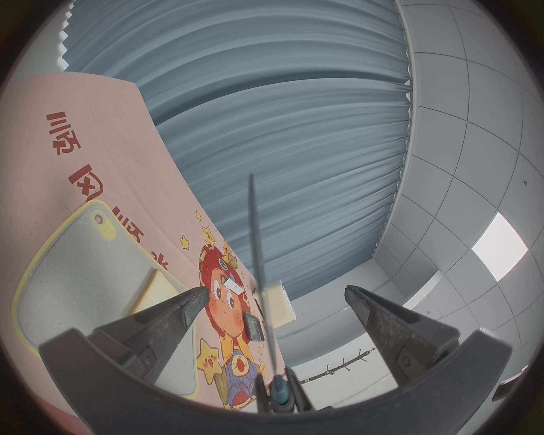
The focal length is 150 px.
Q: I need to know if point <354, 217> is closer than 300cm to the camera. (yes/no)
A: yes
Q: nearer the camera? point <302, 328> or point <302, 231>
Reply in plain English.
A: Point <302, 231>, by the look of it.
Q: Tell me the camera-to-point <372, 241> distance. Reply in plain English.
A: It's roughly 238cm from the lens.
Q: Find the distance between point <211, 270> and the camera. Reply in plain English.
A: The depth is 40cm.
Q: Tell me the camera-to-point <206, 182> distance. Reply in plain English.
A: Looks like 96cm.
